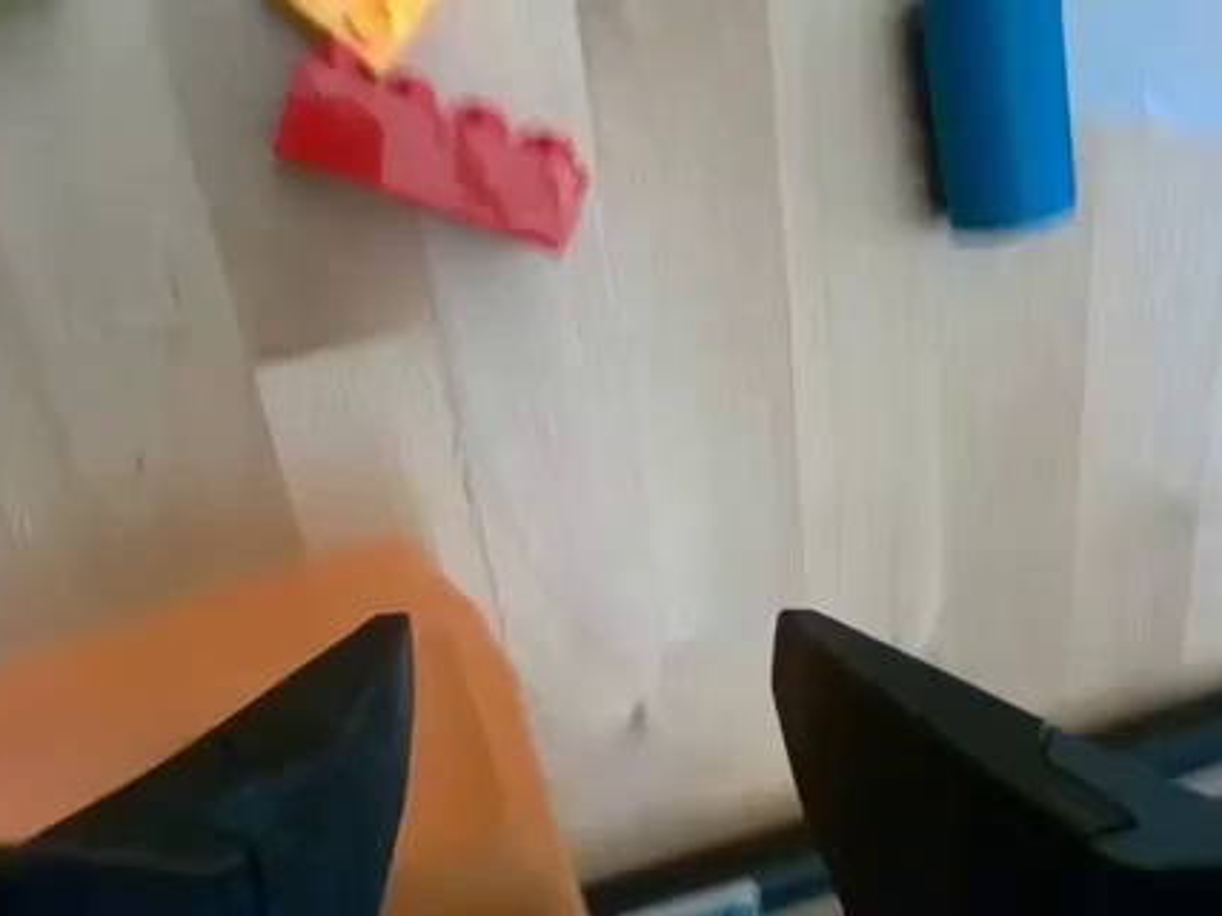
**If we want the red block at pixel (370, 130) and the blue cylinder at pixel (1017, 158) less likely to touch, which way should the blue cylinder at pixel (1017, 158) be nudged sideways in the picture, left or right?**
Right

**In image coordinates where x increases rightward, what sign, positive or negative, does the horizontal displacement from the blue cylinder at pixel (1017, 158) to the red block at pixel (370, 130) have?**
Negative

